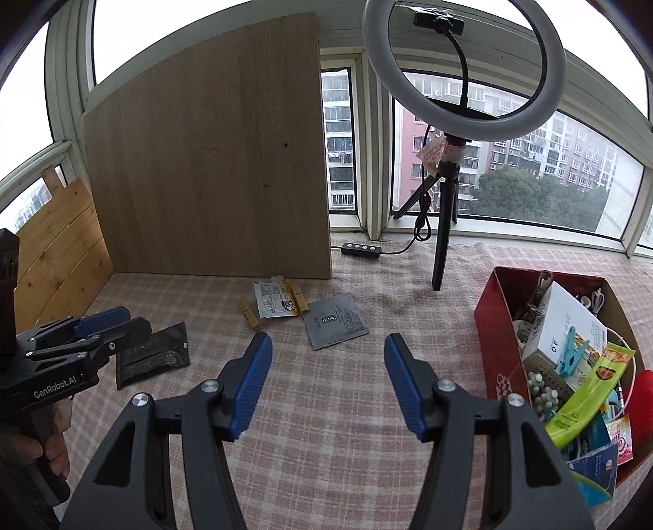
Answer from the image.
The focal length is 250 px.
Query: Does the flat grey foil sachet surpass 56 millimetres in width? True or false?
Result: true
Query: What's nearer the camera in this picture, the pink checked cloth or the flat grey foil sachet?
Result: the pink checked cloth
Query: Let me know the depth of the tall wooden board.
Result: approx. 319 millimetres
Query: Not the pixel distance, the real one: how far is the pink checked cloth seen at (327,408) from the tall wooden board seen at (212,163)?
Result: approx. 359 millimetres
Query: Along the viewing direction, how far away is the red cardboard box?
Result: approx. 230 millimetres
